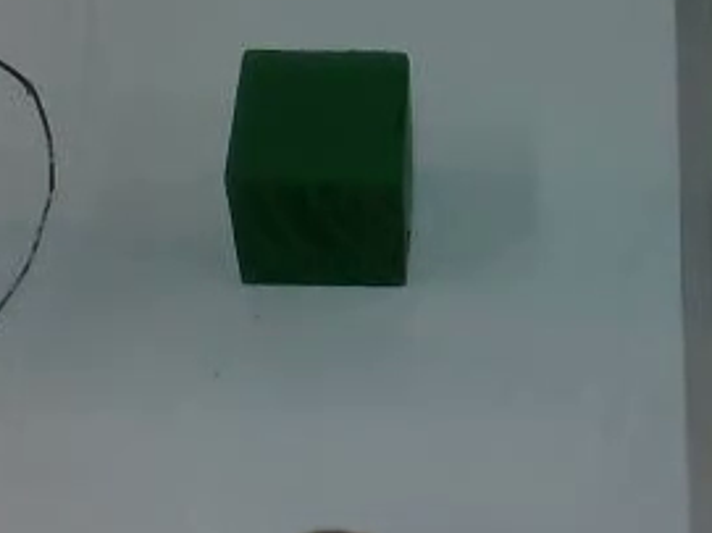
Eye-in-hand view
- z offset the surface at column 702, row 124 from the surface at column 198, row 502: 71 mm
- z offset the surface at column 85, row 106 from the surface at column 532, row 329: 70 mm
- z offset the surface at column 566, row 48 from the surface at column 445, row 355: 72 mm
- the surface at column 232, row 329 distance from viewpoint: 469 mm
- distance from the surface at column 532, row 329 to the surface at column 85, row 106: 171 mm
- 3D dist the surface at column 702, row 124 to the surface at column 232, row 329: 164 mm
